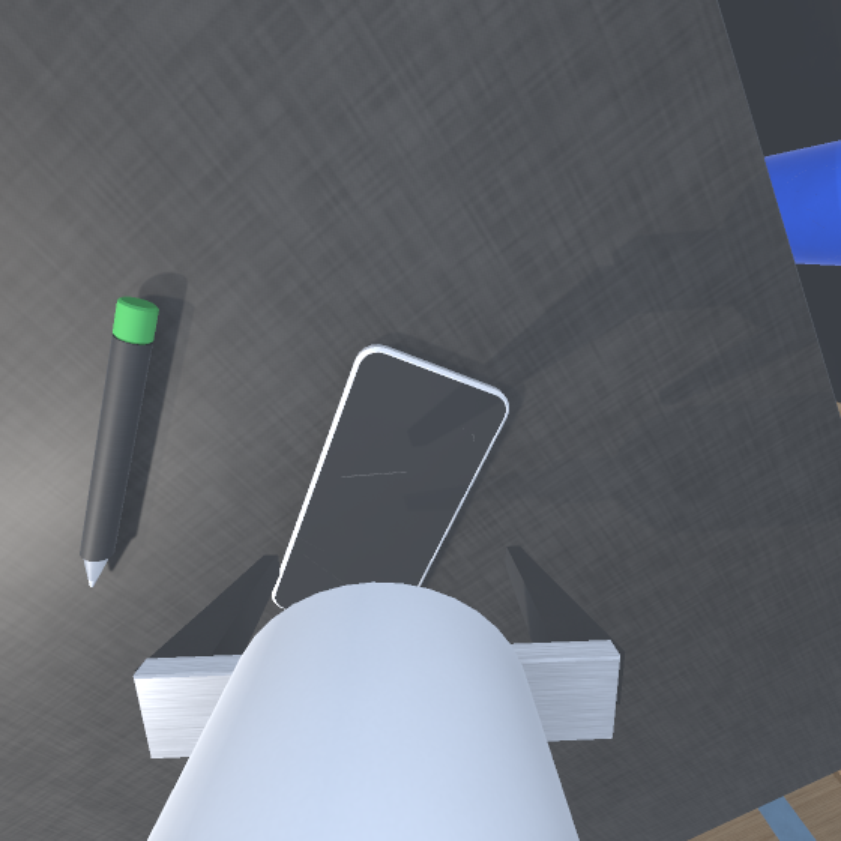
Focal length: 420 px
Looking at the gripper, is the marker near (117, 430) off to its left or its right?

Left.

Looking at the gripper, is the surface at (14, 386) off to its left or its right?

Left.

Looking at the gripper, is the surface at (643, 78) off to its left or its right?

Right.

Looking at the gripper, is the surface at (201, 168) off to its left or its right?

Left.

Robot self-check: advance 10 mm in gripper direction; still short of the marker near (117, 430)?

Yes.

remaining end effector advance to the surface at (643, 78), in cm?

Approx. 3.4 cm.

